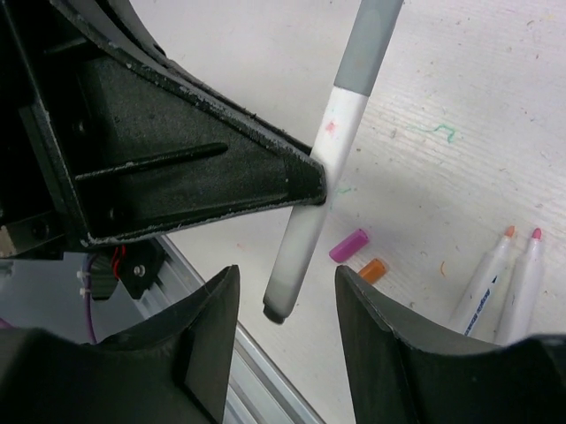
depth excess of the point at <301, 374> over the point at <462, 306> - 7 centimeters
depth excess of the point at <437, 66> over the point at <305, 228> - 12 centimeters
depth excess of the point at <457, 48> over the point at <110, 144> - 13 centimeters
the point at <394, 172> distance from lens - 26 centimeters
line length the point at <305, 228> to the point at <394, 172> - 15 centimeters
